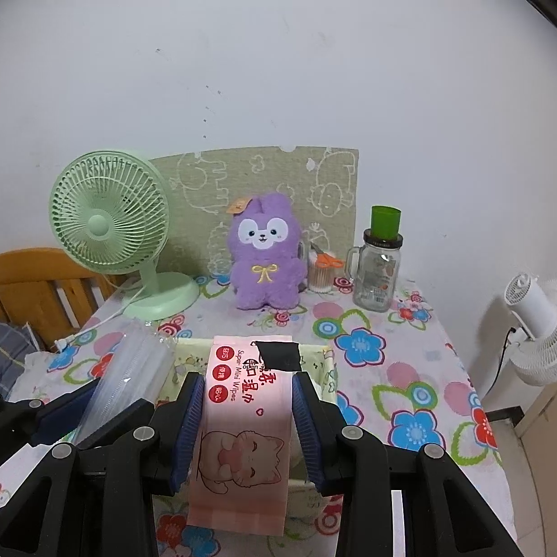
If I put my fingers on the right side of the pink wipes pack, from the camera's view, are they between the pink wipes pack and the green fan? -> no
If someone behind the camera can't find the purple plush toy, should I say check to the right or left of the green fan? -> right
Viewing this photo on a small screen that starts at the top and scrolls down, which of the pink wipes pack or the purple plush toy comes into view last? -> the pink wipes pack
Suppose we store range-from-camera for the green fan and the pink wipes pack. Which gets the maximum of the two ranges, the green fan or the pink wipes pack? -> the green fan
